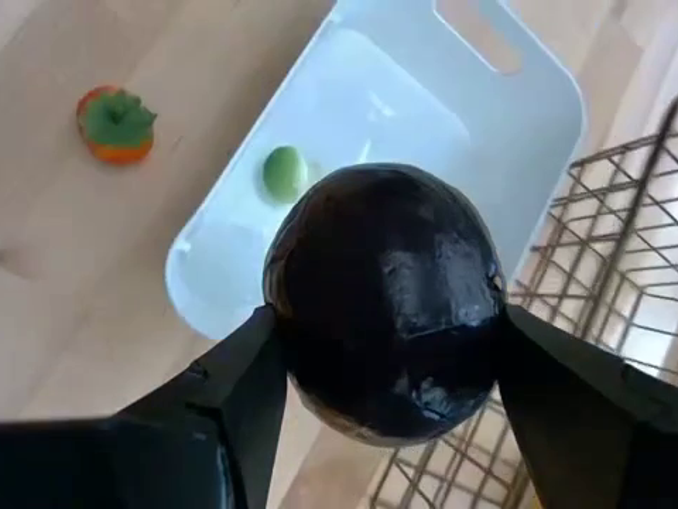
I'm trying to tell which is farther from the camera, the spot at column 619, row 294 or the spot at column 536, row 399.
the spot at column 619, row 294
Measured from the camera, is the spot at column 585, row 224 farther than the spot at column 389, row 89?
yep
Need depth of the spot at column 351, row 197 from the camera.
around 9.3 centimetres
depth of the spot at column 584, row 364
around 7.5 centimetres
